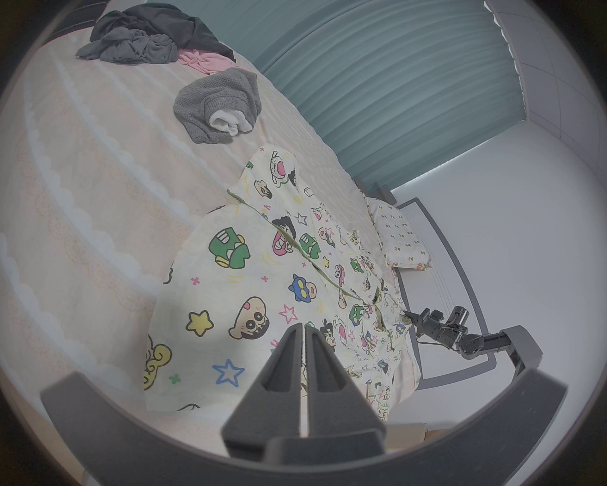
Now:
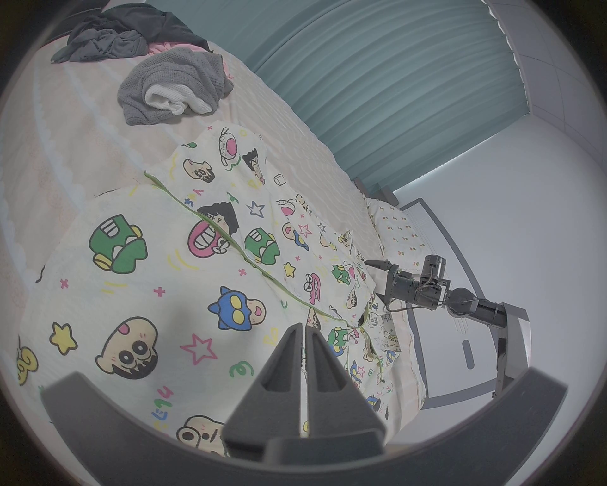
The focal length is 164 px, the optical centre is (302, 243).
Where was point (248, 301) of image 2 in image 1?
[307, 283]
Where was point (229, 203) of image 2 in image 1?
[288, 216]
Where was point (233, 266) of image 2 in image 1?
[298, 260]
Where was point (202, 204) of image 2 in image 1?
[273, 217]
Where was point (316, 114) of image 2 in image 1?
[320, 116]
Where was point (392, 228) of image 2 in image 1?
[389, 226]
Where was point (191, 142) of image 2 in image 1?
[248, 162]
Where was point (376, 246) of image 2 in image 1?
[375, 242]
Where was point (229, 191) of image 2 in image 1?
[283, 205]
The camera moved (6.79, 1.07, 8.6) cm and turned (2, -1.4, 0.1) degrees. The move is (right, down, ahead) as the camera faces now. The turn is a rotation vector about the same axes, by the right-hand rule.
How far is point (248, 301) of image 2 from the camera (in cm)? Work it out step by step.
Same point in image 1: (307, 283)
Lens distortion: small
With the camera's turn undone = (307, 283) rotated by (-2, 1.4, -0.1) degrees = (311, 289)
Disparity in x = 311 - 248 = 63 px
Pixels from centre = 311 - 302 = 9 px
Depth = (focal length * move right - pixels from centre * move ahead) / disparity = (164 * 6.79 - 9 * 8.6) / 63 = (1113.56 - 77.4) / 63 = 1036.16 / 63 = 16.4 cm
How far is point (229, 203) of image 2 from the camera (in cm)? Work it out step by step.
Same point in image 1: (288, 216)
Lens distortion: small
With the camera's turn undone = (288, 216) rotated by (-2, 1.4, -0.1) degrees = (292, 222)
Disparity in x = 292 - 229 = 63 px
Pixels from centre = 292 - 302 = -10 px
Depth = (focal length * move right - pixels from centre * move ahead) / disparity = (164 * 6.79 - (-10) * 8.6) / 63 = (1113.56 - (-86)) / 63 = 1199.56 / 63 = 19.0 cm
